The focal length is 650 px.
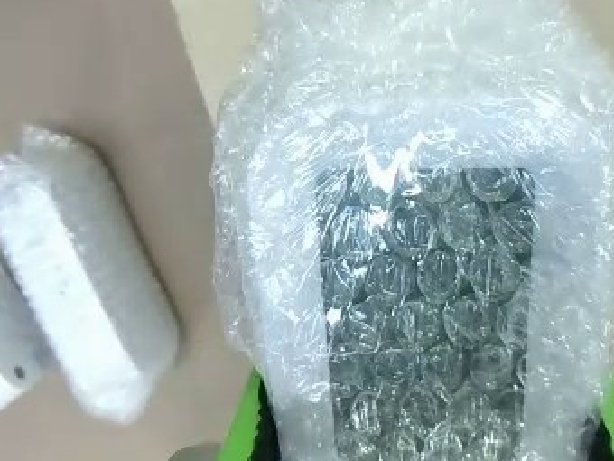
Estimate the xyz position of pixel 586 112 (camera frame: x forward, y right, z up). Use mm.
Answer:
(98, 45, 19)

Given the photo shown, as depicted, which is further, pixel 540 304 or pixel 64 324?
pixel 64 324

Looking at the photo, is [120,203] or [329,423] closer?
[329,423]

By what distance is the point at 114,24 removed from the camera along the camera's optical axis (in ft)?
1.295

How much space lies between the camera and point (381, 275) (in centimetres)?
11.2

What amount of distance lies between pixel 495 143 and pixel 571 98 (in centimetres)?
1.5

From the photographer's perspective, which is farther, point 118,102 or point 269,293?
point 118,102

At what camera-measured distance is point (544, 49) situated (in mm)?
101

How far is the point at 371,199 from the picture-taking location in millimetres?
108

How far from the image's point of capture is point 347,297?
114mm

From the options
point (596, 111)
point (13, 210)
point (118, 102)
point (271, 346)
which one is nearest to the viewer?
point (596, 111)

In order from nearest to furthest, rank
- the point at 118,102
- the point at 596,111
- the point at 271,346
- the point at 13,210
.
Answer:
the point at 596,111 < the point at 271,346 < the point at 13,210 < the point at 118,102

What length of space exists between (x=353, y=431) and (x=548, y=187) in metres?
0.059

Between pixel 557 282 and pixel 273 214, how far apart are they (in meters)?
0.050

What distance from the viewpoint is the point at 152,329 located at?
401mm

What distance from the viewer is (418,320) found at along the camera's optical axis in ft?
0.373

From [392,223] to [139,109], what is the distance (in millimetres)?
331

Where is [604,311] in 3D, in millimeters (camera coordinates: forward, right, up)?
(107, 52, -15)

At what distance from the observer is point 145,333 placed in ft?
1.291

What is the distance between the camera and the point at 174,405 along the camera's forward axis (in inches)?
18.33

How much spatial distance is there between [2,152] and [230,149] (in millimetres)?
386

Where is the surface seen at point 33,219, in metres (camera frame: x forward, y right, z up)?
(0.355, -0.158, 0.005)

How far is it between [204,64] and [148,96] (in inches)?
5.94
